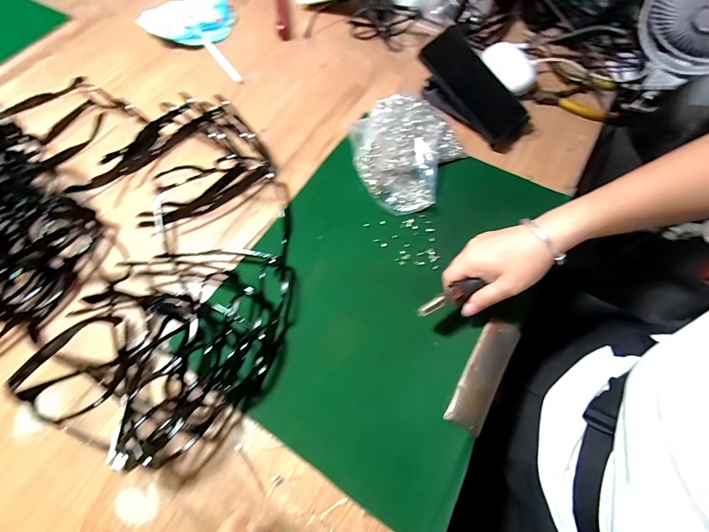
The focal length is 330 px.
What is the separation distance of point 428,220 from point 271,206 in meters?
0.206

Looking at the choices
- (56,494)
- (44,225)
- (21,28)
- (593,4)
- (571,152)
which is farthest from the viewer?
(21,28)

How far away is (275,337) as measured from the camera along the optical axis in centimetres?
35.7

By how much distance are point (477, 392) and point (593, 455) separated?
0.127 m

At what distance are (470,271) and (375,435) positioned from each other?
184 mm

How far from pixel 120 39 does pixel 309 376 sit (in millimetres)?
688

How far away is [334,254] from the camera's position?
398mm

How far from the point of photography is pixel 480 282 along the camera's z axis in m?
0.328

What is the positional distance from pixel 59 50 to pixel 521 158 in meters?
0.806

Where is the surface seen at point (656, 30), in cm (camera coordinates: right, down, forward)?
(46.7, -36.4, 51.1)

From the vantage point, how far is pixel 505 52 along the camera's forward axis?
527 millimetres

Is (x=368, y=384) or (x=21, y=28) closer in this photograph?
(x=368, y=384)

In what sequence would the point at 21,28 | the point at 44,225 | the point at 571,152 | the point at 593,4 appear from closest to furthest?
the point at 44,225 → the point at 571,152 → the point at 593,4 → the point at 21,28

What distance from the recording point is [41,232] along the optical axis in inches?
15.50

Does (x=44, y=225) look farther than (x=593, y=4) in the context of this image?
No

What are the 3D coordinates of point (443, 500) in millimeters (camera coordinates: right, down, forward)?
(79, 208, 294)

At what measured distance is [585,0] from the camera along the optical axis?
0.568 meters

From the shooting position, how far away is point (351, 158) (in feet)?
1.383

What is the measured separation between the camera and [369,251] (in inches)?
15.75

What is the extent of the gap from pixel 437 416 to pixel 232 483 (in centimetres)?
20.5

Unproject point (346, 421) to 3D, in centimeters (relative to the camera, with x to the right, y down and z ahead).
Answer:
(-0.7, 15.3, 32.5)

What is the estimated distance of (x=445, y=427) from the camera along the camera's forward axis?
322mm

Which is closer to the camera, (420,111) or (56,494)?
(56,494)
